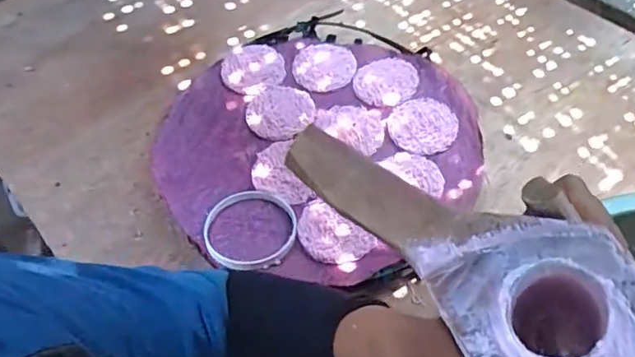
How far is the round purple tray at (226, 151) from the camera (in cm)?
61.6
